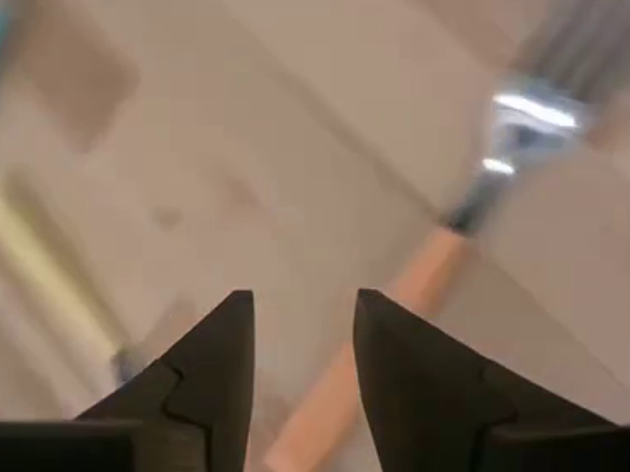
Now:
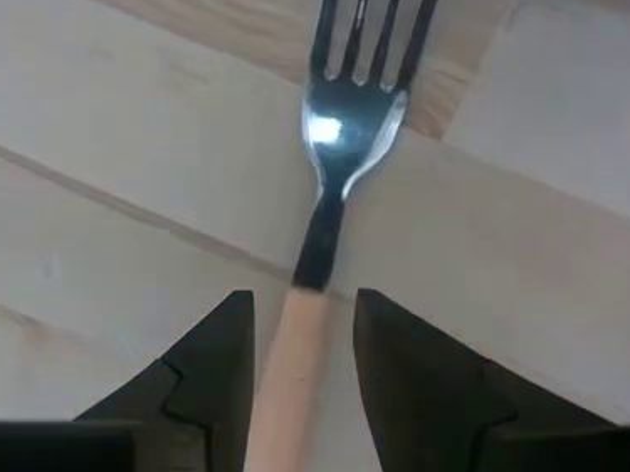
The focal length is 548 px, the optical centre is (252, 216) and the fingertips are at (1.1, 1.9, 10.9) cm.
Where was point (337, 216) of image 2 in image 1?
[496, 187]
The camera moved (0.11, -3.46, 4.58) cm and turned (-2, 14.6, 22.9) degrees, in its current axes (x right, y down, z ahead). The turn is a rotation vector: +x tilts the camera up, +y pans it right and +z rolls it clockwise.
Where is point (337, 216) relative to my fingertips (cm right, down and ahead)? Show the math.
Match in image 1: (496, 187)
Lens distortion: small
Corrected for the turn = (496, 187) rotated by (2, -14.6, -22.9) degrees = (315, 111)
Disparity in y = 111 - 216 = -105 px
Pixels from centre = 111 - 216 = -105 px
Depth = (focal length · move down - pixels from centre · move ahead) / disparity = (548 · (-3.46) - (-105) · 4.58) / (-105) = (-1896.08 - (-480.9)) / (-105) = -1415.18 / (-105) = 13.5 cm
Right of the camera = (x - centre x) · depth / focal length = (337 - 252) · 13.5 / 548 = 2.1 cm
Down from the camera = (y - centre y) · depth / focal length = (216 - 216) · 13.5 / 548 = 0.0 cm
From the fingertips = (right, down, depth) - fingertips = (2.1, 0.0, 13.5) - (1.1, 1.9, 10.9) = (1.0, -1.9, 2.6) cm
Between the fingers? no
